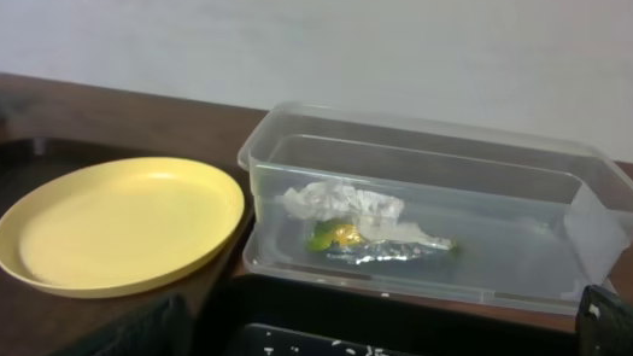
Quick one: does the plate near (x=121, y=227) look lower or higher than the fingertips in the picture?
higher

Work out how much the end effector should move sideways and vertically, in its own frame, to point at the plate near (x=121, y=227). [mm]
228 mm left, 110 mm down

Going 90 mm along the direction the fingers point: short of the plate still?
yes

